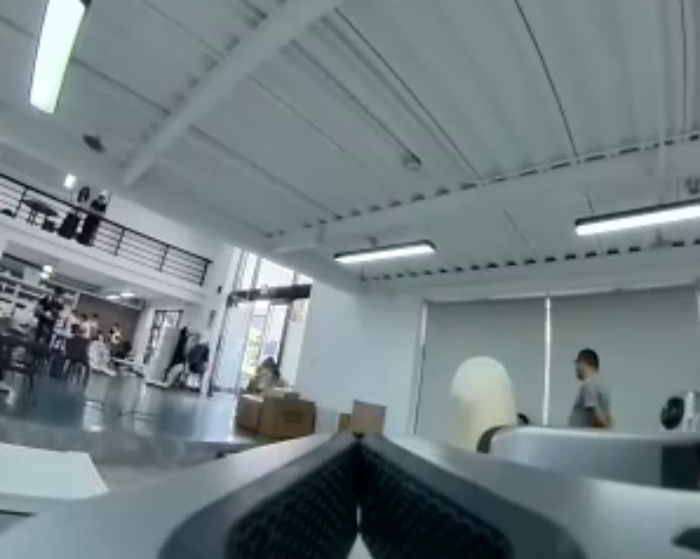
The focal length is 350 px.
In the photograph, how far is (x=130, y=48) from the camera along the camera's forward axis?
5.565 ft

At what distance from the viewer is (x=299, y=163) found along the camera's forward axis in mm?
2781

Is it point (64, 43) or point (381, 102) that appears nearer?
point (64, 43)

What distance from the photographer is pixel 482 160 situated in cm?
241.2

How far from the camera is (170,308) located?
21.657ft

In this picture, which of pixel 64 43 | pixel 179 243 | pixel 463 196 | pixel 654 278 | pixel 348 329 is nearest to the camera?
pixel 64 43

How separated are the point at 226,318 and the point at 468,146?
543.5cm

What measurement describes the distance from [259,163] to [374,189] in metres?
1.013

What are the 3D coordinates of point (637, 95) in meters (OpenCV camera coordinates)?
(1.635, -1.026, 1.537)

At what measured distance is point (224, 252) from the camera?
261.69 inches

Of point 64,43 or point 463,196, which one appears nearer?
point 64,43

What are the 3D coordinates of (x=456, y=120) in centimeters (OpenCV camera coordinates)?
(67.8, -99.8, 206.7)

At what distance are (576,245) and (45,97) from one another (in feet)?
15.727

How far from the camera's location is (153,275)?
6.357 meters

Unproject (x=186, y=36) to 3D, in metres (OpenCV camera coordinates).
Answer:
(-0.911, -1.353, 1.623)

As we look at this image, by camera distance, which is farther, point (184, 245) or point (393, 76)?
point (184, 245)

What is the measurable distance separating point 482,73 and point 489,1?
1.458 ft

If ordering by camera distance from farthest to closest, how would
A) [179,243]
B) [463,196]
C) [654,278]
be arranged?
[179,243] → [654,278] → [463,196]

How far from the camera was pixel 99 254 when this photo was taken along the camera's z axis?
5655 millimetres

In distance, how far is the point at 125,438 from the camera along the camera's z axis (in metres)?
3.028

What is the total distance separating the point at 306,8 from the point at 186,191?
2768mm

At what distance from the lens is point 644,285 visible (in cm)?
326.6

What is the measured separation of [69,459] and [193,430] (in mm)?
3244
